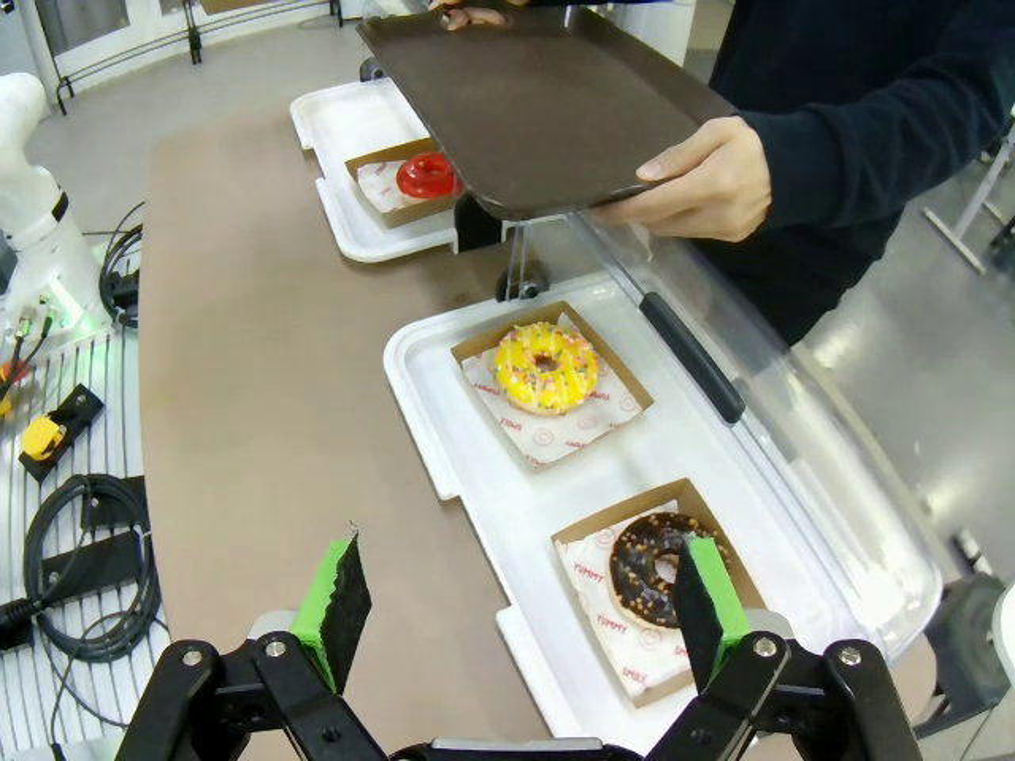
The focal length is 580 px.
Measured across, the yellow donut @ (544,363) comes to 9 cm.
Looking at the chocolate donut @ (654,538) and the yellow donut @ (544,363), what sits nearer the lens is the chocolate donut.
Measured from the camera, the cardboard box @ (682,490) is 44 cm away.
